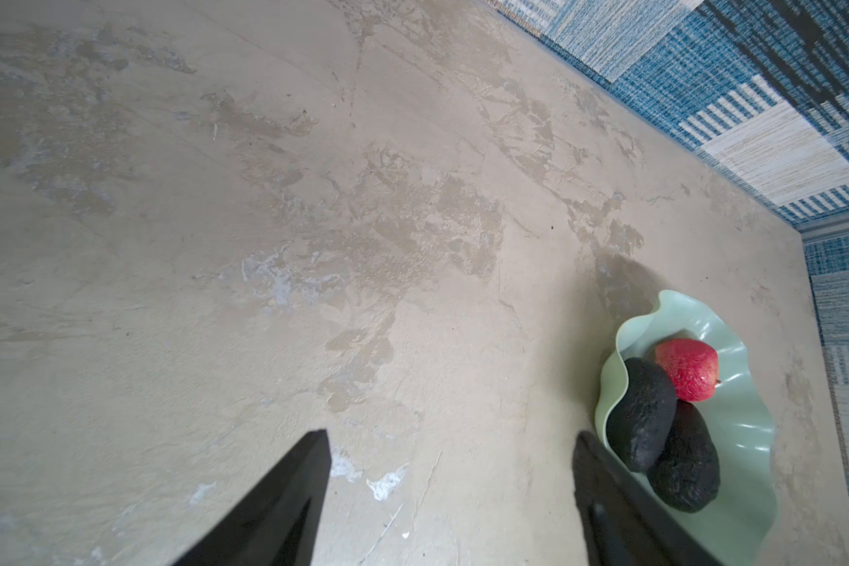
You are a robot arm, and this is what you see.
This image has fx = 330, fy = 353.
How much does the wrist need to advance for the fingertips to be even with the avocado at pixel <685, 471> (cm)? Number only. 11.3
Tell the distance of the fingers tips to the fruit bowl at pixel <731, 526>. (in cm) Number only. 38.1
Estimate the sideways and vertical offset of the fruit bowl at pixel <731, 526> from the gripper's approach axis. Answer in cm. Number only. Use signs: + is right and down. 26.5, 25.2
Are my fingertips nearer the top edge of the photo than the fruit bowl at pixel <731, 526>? yes
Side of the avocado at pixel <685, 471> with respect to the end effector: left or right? right
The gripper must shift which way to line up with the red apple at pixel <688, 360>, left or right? right
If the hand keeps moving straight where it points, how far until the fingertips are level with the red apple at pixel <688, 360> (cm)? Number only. 17.8
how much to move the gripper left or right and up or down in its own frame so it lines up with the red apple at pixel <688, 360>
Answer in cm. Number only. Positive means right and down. 23.3, 12.9
